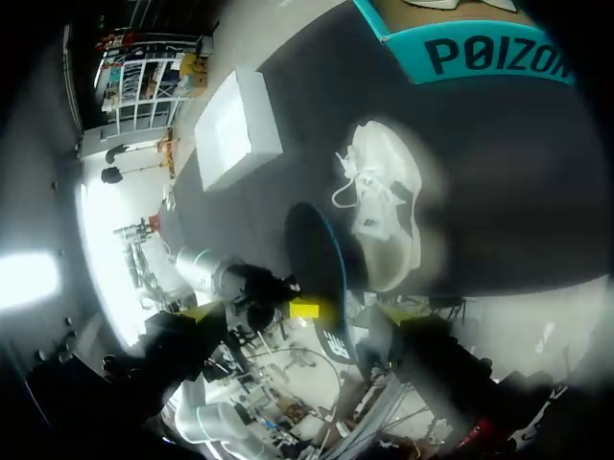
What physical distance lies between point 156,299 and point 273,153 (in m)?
1.514

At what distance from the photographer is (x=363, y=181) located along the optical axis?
29.8 cm

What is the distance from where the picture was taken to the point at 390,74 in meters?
0.263

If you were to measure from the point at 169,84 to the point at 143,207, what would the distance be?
248.4 centimetres

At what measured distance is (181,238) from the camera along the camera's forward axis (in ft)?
5.562

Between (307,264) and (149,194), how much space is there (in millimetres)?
4499

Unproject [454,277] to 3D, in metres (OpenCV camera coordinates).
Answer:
(0.289, 0.085, 0.296)

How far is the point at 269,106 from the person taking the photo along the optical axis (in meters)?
0.485

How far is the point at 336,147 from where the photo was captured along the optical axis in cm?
40.1

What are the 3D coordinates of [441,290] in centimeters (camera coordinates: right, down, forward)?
(27.9, 11.6, 32.0)

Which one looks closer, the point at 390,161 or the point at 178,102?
the point at 390,161

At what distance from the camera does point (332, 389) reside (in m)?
2.089

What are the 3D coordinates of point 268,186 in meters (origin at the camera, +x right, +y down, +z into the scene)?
(-0.099, -0.139, 0.591)

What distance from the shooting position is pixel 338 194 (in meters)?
0.434

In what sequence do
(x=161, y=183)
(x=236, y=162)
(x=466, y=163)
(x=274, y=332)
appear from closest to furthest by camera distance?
(x=466, y=163), (x=236, y=162), (x=274, y=332), (x=161, y=183)

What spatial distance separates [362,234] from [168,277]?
423.1 centimetres

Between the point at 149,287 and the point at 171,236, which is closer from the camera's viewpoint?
the point at 149,287

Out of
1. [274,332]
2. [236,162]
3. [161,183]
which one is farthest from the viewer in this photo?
[161,183]

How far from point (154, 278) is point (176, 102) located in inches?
134.99

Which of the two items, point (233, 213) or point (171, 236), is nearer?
point (233, 213)

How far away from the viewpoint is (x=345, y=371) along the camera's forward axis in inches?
70.27

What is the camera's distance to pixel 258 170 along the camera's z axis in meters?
0.601

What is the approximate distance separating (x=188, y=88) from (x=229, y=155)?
285.0cm
